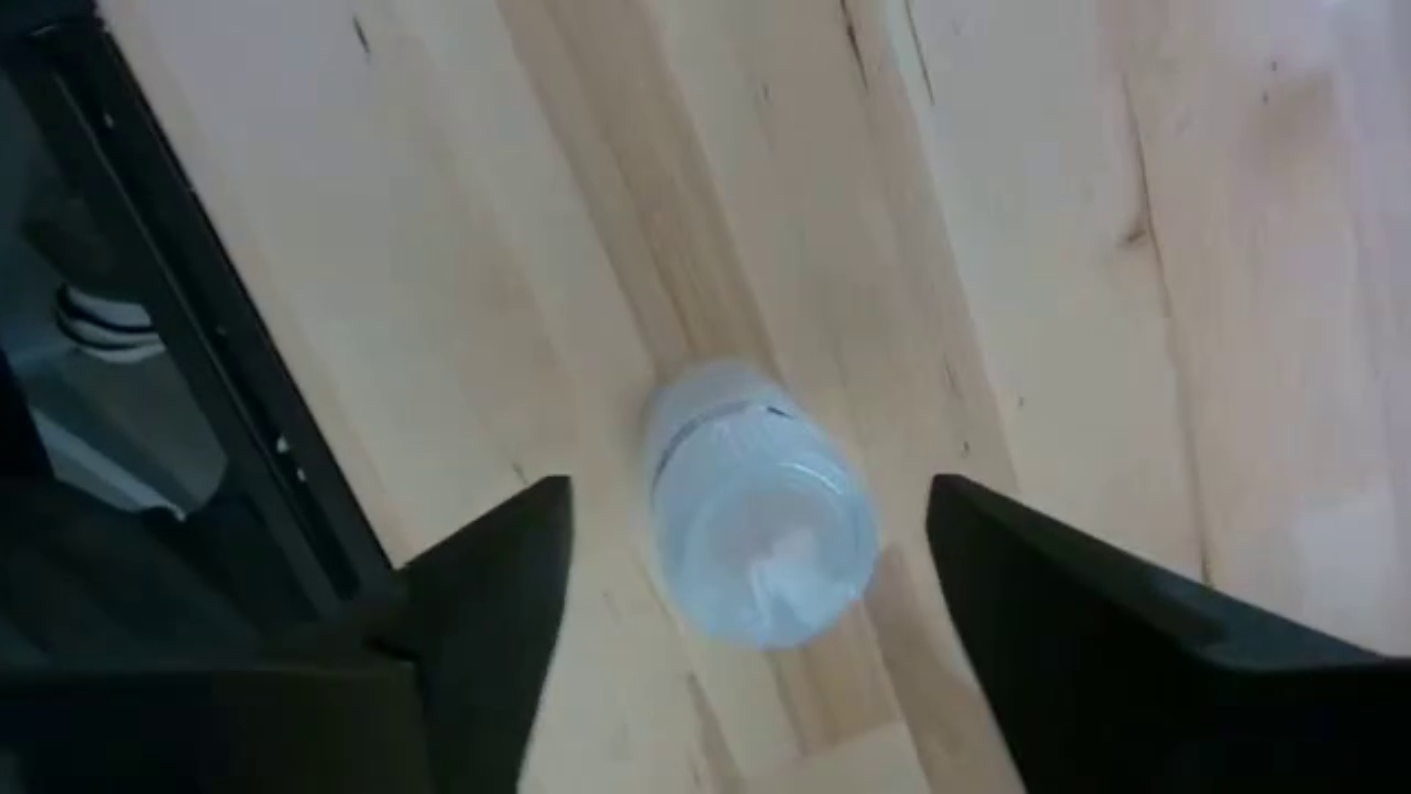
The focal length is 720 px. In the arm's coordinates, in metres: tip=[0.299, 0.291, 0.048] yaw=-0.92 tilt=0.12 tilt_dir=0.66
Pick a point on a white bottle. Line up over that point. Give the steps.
White bottle: at (761, 506)
Spot straight below the gripper: (771, 520)
Offset right in the picture ~ -0.001 m
Offset up in the picture ~ 0.002 m
Picture right, in the arm's axes = (cos(yaw), sin(yaw)) = (cos(-0.92), sin(-0.92)) = (0.606, -0.796)
Picture up, in the arm's axes = (-sin(yaw), cos(yaw)) = (0.796, 0.606)
Move = offset right * picture right + offset up * picture up = -0.001 * (0.606, -0.796) + 0.002 * (0.796, 0.606) = (0.001, 0.002) m
New position = tip + move = (0.299, 0.291) + (0.001, 0.002) = (0.300, 0.293) m
Length of the move = sqrt(0.001**2 + 0.002**2) = 0.002 m
Lined up before the move (within 0.02 m)? 0.002 < 0.02, so yes
